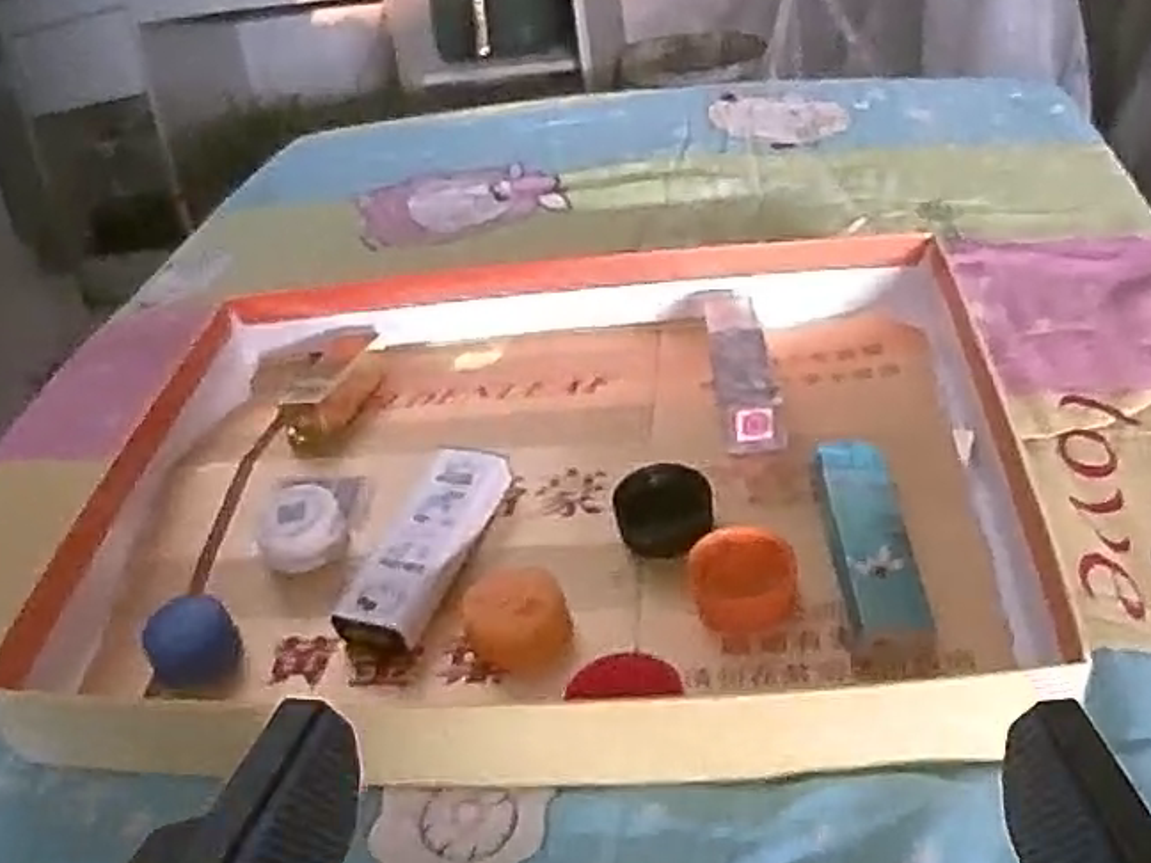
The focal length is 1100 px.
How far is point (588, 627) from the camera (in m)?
0.308
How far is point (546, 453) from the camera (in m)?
0.374
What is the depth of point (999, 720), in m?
0.247
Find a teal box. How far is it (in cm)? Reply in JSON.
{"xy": [881, 585], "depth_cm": 29.5}
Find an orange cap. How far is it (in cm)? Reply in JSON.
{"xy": [743, 576], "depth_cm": 30.5}
